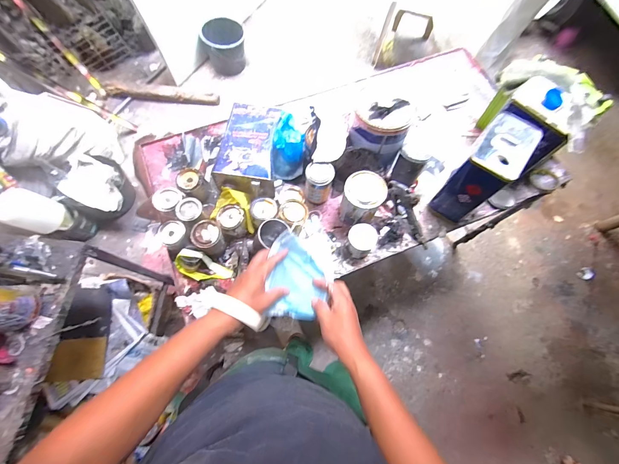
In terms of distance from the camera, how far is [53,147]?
130.8 cm

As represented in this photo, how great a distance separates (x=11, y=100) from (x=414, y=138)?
1.58 metres

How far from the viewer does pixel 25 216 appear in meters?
1.20

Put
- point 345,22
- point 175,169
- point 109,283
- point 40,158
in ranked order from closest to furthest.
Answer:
point 175,169 → point 109,283 → point 40,158 → point 345,22

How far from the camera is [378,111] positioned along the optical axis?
0.69m

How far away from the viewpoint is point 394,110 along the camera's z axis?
0.70 metres

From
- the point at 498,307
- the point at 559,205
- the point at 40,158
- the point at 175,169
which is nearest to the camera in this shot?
the point at 175,169

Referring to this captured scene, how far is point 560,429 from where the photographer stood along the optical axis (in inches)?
52.46

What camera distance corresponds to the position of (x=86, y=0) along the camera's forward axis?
1684 mm

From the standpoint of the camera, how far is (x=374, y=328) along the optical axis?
1399 millimetres

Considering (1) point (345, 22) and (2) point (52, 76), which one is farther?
(1) point (345, 22)

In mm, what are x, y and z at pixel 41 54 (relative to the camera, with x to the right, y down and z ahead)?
(-1610, -1063, 1692)

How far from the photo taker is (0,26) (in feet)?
4.92

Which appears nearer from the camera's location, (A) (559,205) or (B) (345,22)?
(A) (559,205)

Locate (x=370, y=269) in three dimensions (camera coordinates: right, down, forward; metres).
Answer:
(0.319, 0.194, 1.469)

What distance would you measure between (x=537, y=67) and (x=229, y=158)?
2.818ft

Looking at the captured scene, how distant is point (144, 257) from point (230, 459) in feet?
4.63

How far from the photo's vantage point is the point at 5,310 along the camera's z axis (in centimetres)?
59.8

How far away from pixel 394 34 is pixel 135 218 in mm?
2217

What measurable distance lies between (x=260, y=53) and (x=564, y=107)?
1.92m

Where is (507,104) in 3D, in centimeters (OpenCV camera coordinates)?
(50.5, -32.6, 71.9)

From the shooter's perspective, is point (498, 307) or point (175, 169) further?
point (498, 307)

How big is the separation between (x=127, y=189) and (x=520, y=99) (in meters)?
1.78
